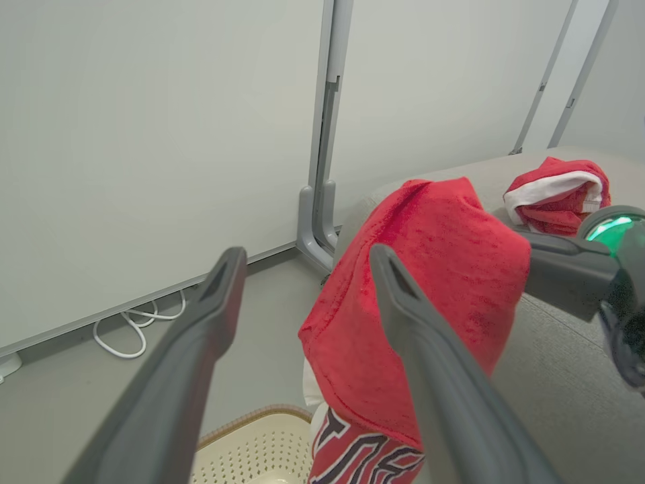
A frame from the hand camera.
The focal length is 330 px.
How far back from the lens is the spot at pixel x=38, y=281? No need to be exact. Write numbers in words.
Five hundred forty-eight millimetres.
Would you say the spot at pixel x=95, y=226 is behind the spot at pixel x=535, y=93, depth-wise, from the camera's view?
No.
how far between the spot at pixel x=196, y=76 and the spot at pixel x=38, y=281
No need to be exact. Write numbers in words.
Four hundred forty-nine millimetres.
Which has more distance from the camera: the spot at pixel x=137, y=341 or the spot at pixel x=388, y=273?
The spot at pixel x=137, y=341.
Find the distance between the spot at pixel x=196, y=76 and the camera. No need to be exact. Write numbers in words.
Five hundred forty-eight millimetres.
What's the range from the camera to the spot at pixel x=486, y=325? No need to be exact. Write numbers in words.
One hundred forty-three millimetres.
